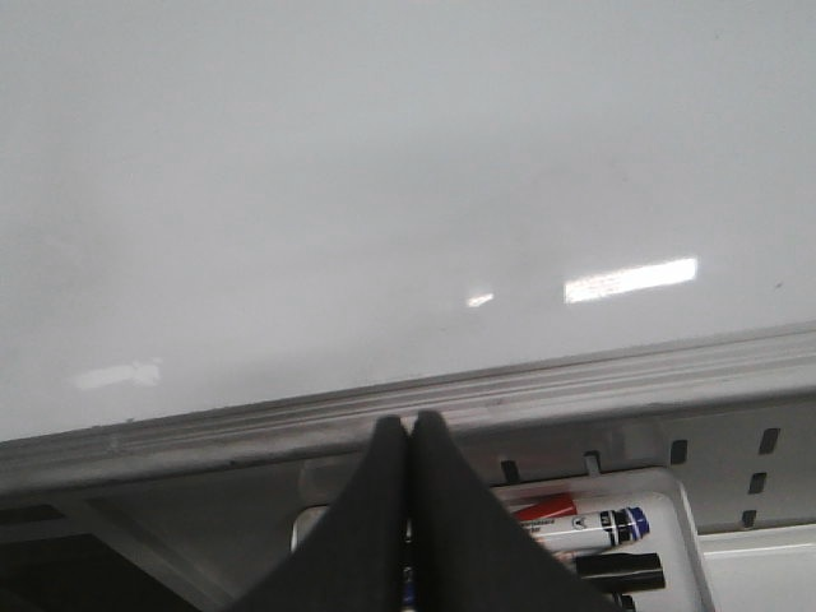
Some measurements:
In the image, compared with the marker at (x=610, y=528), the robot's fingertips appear higher.
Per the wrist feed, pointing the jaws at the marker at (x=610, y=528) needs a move down.
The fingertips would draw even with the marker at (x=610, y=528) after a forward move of 14.0 cm.
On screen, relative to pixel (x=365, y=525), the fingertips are higher.
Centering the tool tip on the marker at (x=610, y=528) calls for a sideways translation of 9.5 cm to the right.
